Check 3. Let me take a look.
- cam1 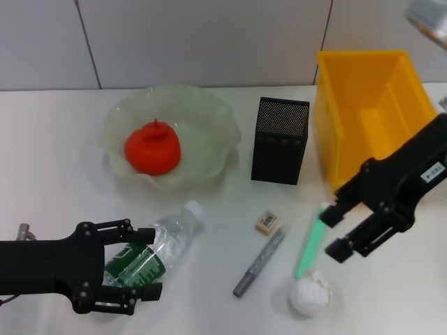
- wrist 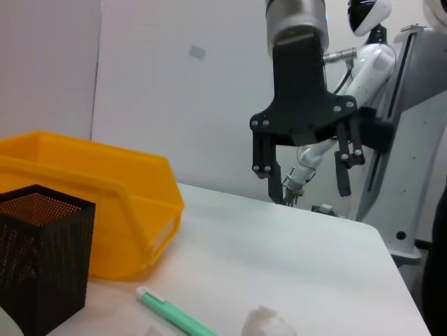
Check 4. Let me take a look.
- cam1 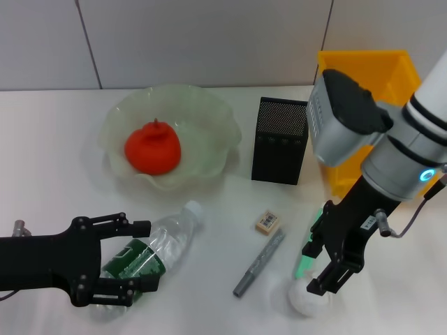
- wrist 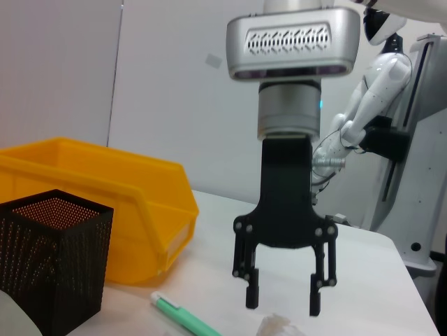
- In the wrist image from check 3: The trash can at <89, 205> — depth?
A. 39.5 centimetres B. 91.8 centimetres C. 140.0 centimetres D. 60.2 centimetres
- A.
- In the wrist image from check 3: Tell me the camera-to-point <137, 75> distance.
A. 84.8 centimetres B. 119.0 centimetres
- A.
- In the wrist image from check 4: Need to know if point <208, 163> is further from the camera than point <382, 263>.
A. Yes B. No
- A.
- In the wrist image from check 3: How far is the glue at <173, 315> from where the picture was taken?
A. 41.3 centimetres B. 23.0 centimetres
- A.
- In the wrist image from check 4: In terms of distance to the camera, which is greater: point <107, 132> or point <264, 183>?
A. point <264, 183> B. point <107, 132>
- B.
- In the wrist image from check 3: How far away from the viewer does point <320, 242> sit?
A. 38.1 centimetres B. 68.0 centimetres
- B.
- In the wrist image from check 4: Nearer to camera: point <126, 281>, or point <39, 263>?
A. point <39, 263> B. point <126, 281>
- A.
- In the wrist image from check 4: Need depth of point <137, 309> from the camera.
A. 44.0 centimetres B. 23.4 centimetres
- A.
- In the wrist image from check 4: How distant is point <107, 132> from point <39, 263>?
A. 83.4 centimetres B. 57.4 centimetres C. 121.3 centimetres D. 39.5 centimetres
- B.
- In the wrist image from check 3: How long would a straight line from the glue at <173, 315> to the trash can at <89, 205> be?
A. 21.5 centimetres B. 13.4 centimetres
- B.
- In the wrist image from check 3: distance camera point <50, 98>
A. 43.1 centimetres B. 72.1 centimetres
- B.
